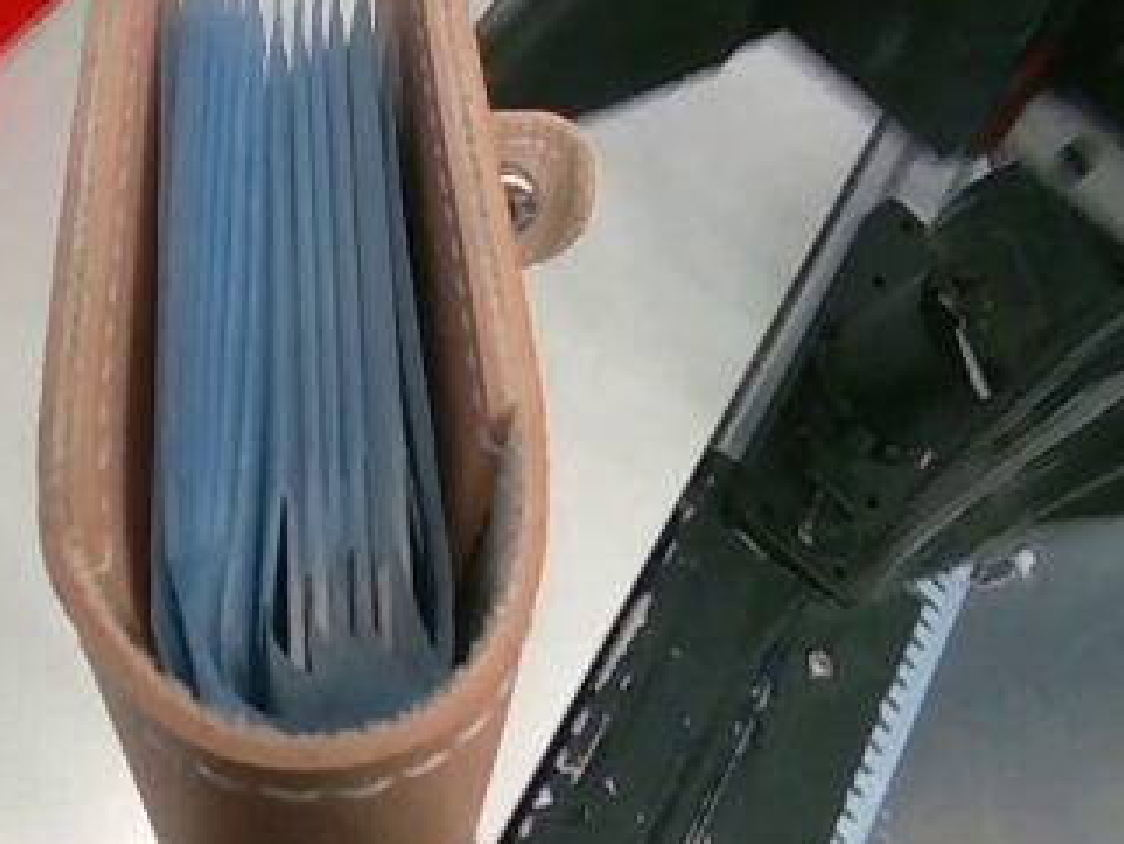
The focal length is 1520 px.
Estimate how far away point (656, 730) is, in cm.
55.1
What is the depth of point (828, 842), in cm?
57.0
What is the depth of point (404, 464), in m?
0.080
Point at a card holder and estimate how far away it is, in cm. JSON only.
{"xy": [309, 796], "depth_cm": 6.8}
